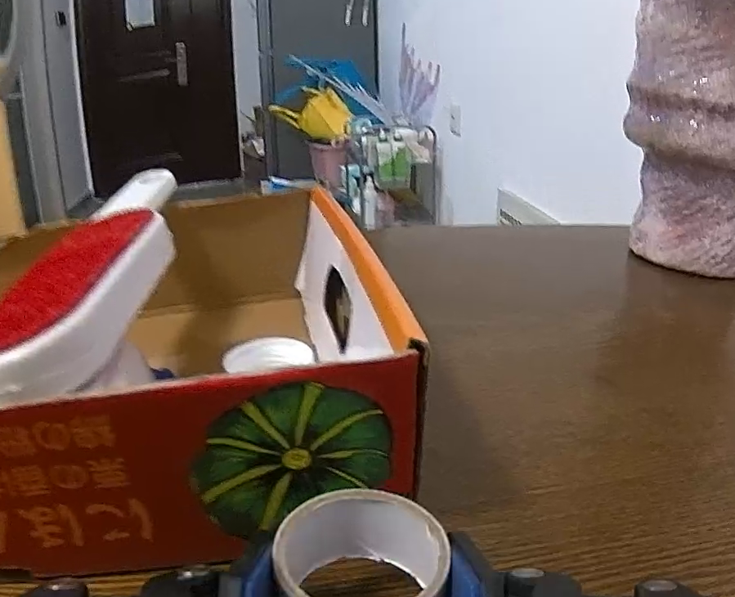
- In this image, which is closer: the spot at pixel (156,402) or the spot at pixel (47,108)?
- The spot at pixel (156,402)
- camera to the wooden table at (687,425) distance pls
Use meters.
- 0.25 m
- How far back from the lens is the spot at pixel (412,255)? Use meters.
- 0.46 m
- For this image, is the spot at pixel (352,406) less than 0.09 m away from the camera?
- No
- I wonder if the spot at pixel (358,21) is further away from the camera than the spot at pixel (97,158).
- No
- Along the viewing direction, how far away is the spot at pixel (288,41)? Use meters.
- 2.71 m
